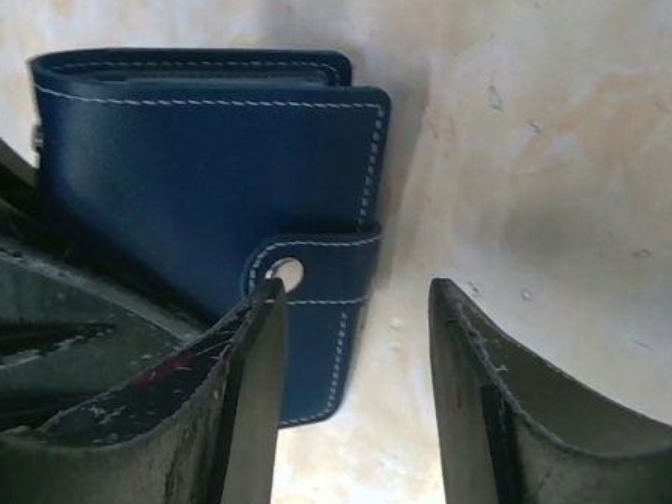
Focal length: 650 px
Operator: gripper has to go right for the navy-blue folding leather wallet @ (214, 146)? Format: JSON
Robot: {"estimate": false}
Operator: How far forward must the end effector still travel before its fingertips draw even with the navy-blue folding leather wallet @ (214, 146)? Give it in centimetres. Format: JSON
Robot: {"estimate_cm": 1.8}
